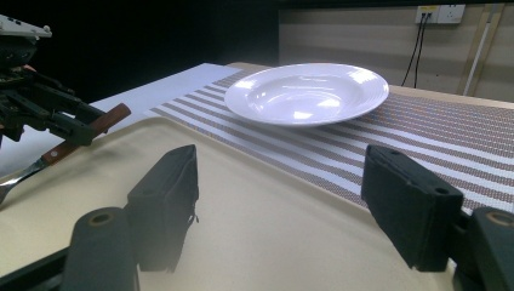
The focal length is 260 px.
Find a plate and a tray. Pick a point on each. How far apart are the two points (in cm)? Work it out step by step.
Plate: at (307, 93), depth ≈ 39.8 cm
Tray: at (280, 237), depth ≈ 19.2 cm
Difference in the image plane ≈ 15.6 cm
Depth difference = 39.8 - 19.2 = 20.6 cm
Total distance = √(difference in the image plane² + depth difference²) = √(15.6² + 20.6²) = 25.8 cm
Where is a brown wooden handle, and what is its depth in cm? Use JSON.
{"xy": [120, 112], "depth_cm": 30.1}
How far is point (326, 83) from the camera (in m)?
0.397
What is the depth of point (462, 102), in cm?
37.6
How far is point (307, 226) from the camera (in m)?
0.197
